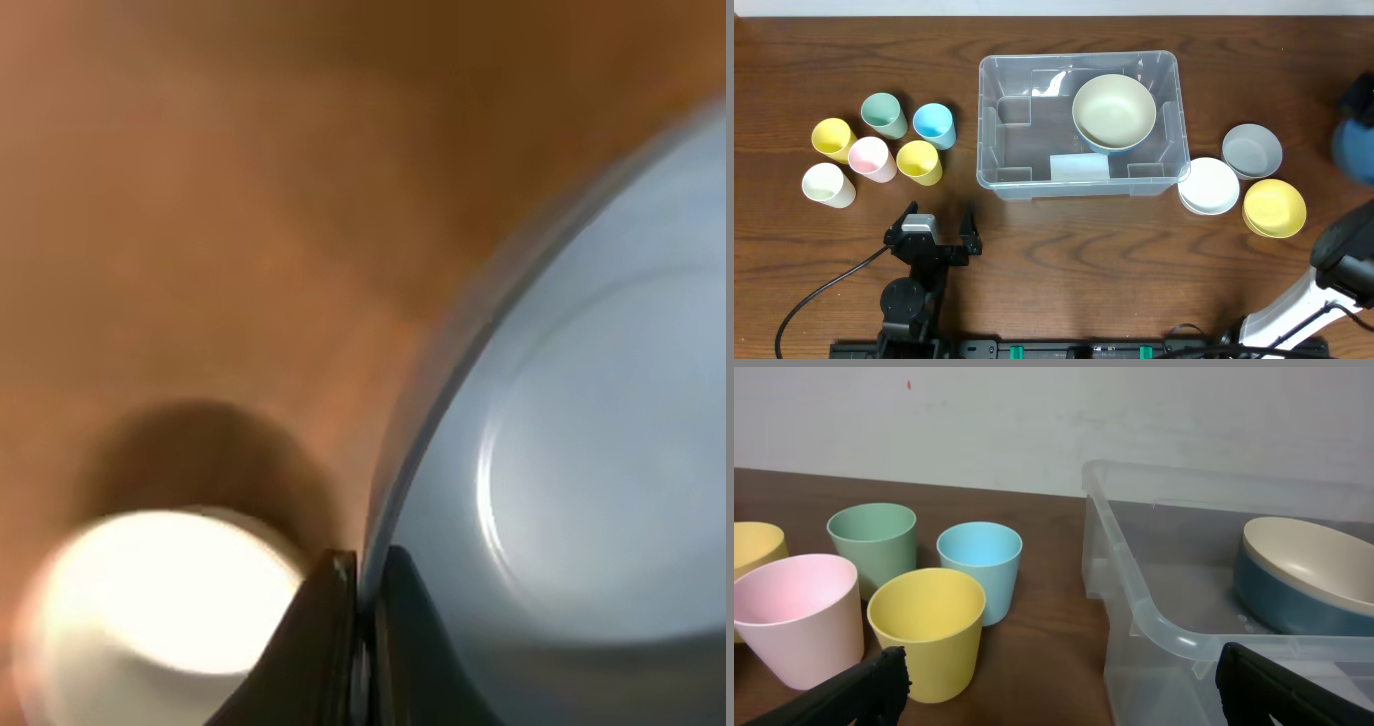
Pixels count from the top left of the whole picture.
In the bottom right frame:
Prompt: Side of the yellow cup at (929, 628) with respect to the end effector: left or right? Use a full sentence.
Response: The lateral correction needed for the yellow cup at (929, 628) is to the left.

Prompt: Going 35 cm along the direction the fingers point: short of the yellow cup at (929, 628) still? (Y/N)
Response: N

